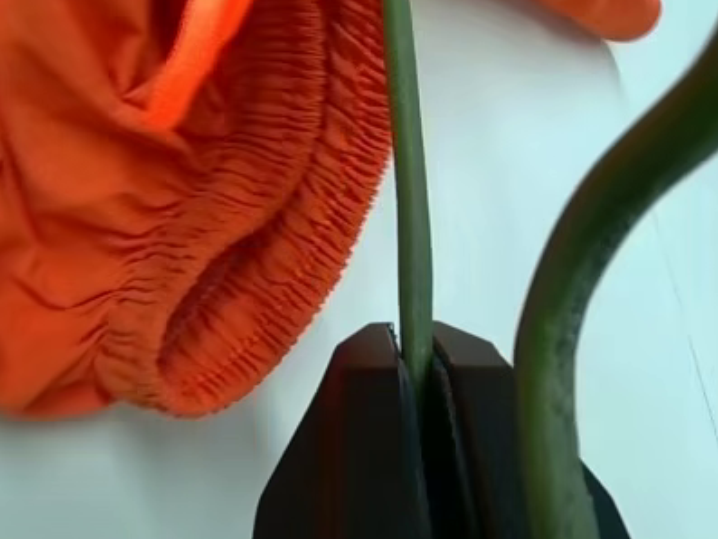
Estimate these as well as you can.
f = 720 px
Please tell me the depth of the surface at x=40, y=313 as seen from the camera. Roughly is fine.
12 cm

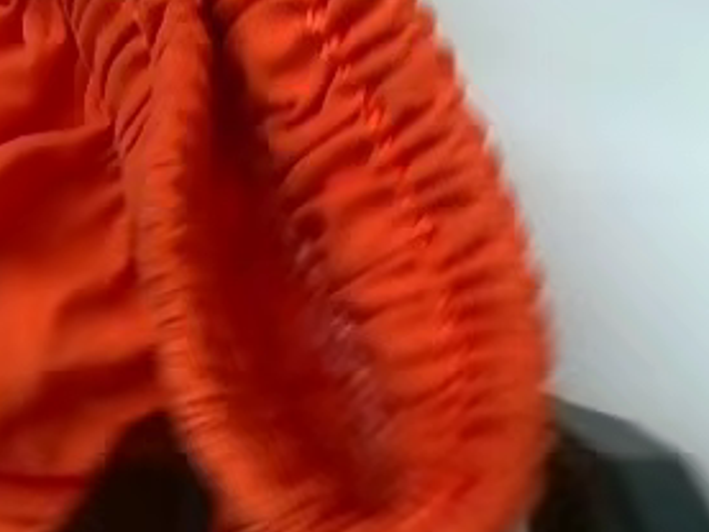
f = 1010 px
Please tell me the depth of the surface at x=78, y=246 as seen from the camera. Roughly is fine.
10 cm

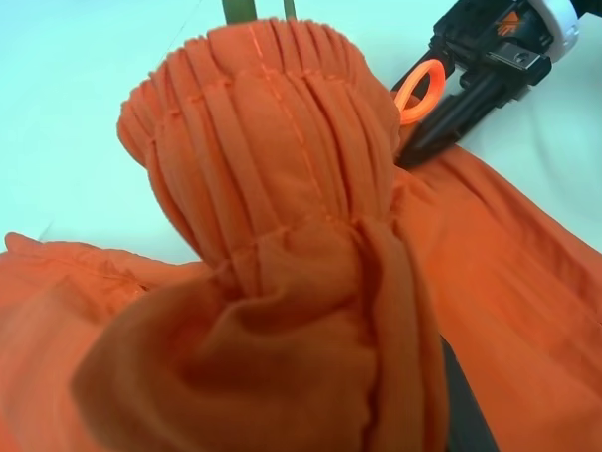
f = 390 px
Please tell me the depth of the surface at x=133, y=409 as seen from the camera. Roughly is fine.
8 cm

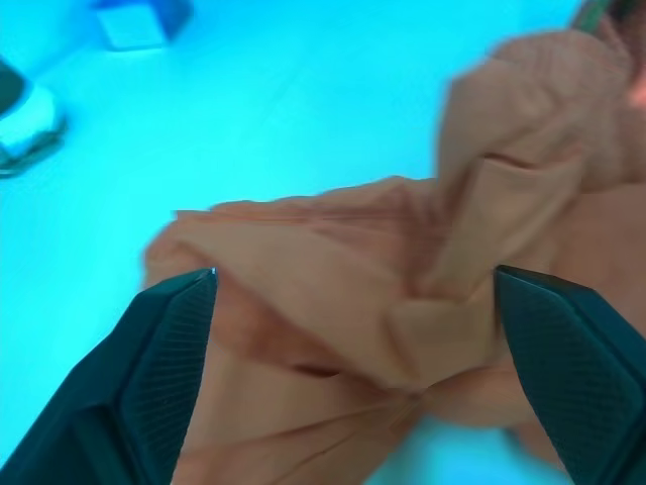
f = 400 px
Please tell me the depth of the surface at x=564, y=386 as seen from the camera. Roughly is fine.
7 cm

